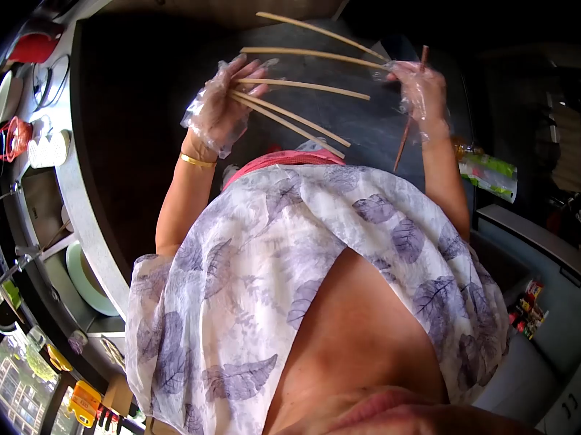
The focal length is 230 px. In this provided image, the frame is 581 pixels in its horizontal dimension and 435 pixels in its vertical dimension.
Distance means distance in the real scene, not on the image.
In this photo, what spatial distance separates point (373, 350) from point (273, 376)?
0.065 metres

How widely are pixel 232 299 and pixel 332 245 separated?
0.082m

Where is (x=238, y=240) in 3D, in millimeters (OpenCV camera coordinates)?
(-43, 18, 181)

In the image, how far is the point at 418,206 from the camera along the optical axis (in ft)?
0.708

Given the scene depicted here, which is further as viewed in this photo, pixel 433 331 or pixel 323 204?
pixel 323 204

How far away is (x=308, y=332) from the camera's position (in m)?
0.128

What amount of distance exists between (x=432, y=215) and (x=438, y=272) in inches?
2.93

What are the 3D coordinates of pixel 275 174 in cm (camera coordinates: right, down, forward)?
(-1.6, -4.4, 22.5)

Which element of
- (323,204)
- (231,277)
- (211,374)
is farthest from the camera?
(323,204)

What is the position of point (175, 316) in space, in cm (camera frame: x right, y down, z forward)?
(-9.8, 8.2, 15.8)

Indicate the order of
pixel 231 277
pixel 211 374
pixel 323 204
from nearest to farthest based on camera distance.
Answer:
pixel 211 374 → pixel 231 277 → pixel 323 204

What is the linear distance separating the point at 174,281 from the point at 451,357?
9.91 inches

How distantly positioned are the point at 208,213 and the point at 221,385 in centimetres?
15.7

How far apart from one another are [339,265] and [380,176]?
12.2 centimetres

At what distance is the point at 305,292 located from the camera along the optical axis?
140 millimetres

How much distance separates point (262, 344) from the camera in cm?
12.0

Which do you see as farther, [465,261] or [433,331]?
[465,261]

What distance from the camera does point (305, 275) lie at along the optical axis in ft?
0.486

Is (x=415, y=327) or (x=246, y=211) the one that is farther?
(x=246, y=211)

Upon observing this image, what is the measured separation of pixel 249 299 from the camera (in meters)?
0.144

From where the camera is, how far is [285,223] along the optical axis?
0.609ft

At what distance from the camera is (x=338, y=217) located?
187mm

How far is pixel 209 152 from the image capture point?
30.4 cm
